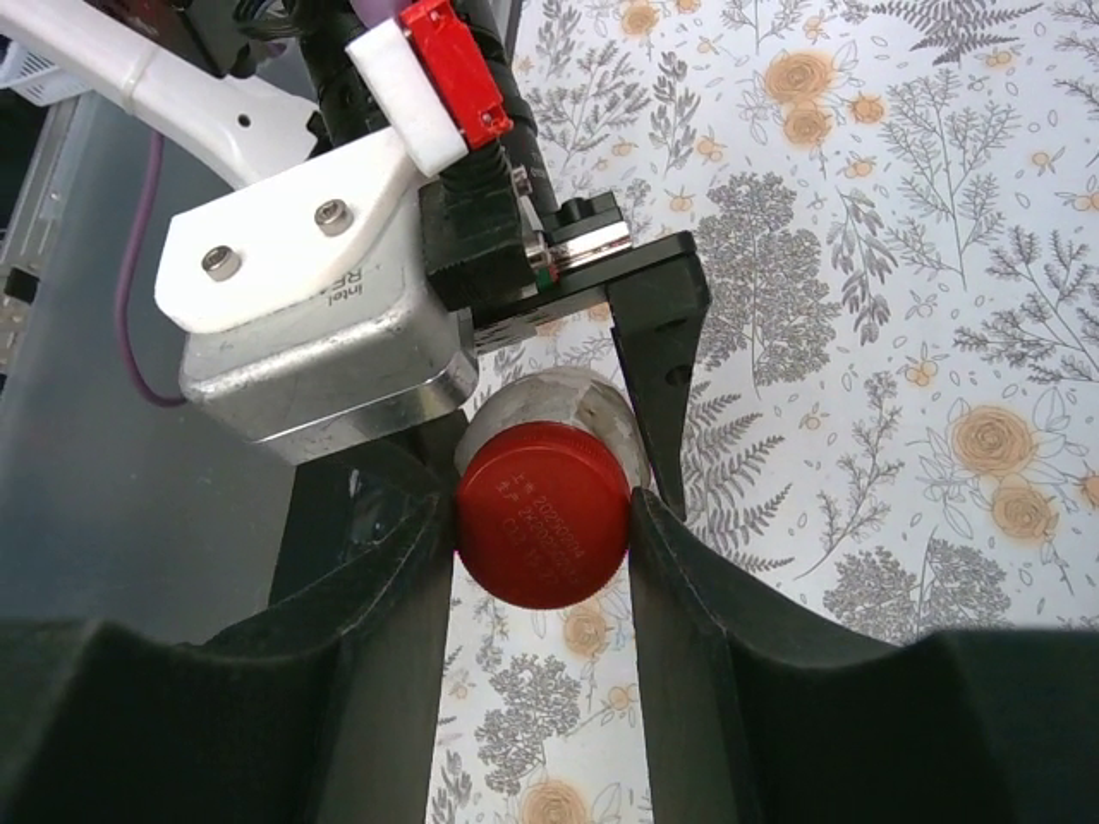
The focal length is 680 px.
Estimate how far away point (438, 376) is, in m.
0.105
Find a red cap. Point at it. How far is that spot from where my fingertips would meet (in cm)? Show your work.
Where the fingertips would meet: at (543, 506), depth ~ 14.9 cm
Red cap: at (543, 493), depth ~ 13.4 cm
Ahead = object depth - fingertip depth = 13.4 - 14.9 = -1.5 cm
Right of the fingertips ~ 0.0 cm
Down from the fingertips ~ -0.4 cm
Total distance = sqrt(ahead**2 + right**2 + down**2) = sqrt((-1.5)**2 + 0.0**2 + (-0.4)**2) = 1.6 cm
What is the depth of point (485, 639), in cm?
43.2
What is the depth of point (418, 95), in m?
0.085
